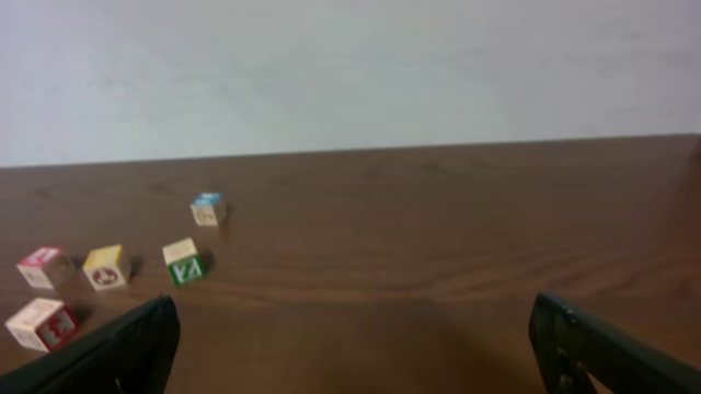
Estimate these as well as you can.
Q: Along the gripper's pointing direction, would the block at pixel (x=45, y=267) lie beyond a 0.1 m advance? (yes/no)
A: Yes.
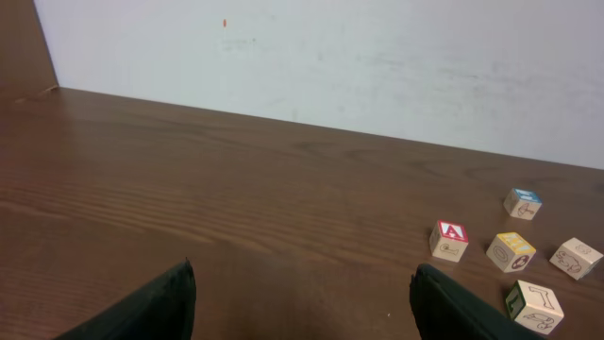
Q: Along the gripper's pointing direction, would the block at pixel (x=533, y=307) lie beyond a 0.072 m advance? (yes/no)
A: Yes.
